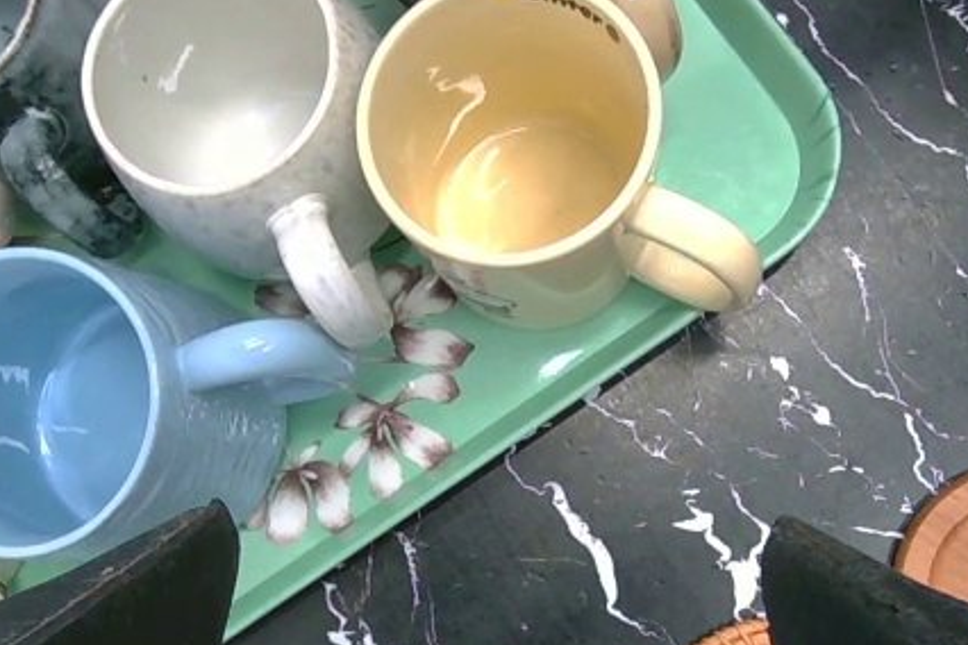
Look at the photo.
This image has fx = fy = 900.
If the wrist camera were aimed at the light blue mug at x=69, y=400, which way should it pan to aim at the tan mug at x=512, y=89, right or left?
right
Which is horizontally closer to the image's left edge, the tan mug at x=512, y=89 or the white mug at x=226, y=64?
the white mug
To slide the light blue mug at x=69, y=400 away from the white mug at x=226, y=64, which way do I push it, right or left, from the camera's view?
left
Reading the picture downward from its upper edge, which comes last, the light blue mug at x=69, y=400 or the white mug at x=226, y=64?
the light blue mug
